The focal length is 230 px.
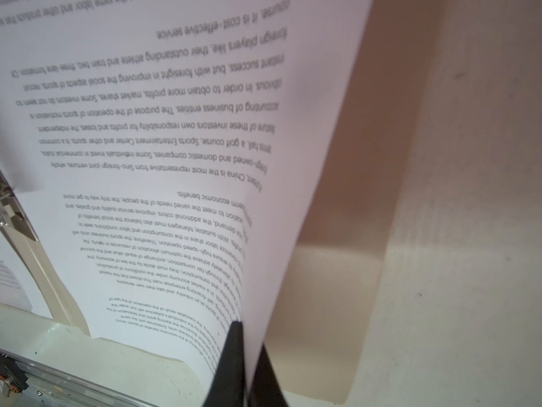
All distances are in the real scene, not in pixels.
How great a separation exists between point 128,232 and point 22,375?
1.435 ft

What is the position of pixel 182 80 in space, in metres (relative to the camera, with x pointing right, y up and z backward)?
(-0.037, 0.047, -0.089)

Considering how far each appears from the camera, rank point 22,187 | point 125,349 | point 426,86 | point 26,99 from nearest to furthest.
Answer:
point 426,86, point 26,99, point 22,187, point 125,349

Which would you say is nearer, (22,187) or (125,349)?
(22,187)

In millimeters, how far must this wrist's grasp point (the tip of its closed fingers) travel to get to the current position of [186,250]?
58

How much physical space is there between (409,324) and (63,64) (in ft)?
0.668

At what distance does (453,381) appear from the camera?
0.447ft

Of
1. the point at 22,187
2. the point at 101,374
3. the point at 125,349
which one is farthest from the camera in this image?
the point at 101,374

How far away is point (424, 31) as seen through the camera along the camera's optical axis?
0.243 feet

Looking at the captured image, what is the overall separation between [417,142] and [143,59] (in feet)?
0.359

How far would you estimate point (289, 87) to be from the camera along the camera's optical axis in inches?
3.32

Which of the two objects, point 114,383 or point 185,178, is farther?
point 114,383

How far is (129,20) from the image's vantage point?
0.270ft

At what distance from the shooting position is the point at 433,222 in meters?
0.099

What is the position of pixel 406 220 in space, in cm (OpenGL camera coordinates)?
(5.4, -0.7, -10.1)

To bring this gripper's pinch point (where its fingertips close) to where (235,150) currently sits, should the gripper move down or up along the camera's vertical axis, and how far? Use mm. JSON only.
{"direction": "up", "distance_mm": 72}

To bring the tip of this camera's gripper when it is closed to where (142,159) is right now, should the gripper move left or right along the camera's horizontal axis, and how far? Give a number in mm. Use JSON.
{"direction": "left", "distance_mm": 52}

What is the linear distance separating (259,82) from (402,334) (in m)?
0.135

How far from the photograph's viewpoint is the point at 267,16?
0.250 feet

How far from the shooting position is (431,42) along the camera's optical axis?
7.5 cm

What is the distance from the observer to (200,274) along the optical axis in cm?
13.7

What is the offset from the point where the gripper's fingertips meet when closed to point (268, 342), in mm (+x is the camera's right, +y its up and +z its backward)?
(11, -38, -62)

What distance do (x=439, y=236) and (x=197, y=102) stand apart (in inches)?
4.37

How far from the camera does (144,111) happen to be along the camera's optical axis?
9.7 cm

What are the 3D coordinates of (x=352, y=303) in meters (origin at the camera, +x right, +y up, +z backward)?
(0.041, -0.049, -0.126)

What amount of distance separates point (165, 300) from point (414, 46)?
0.598 feet

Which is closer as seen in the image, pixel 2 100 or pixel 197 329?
pixel 2 100
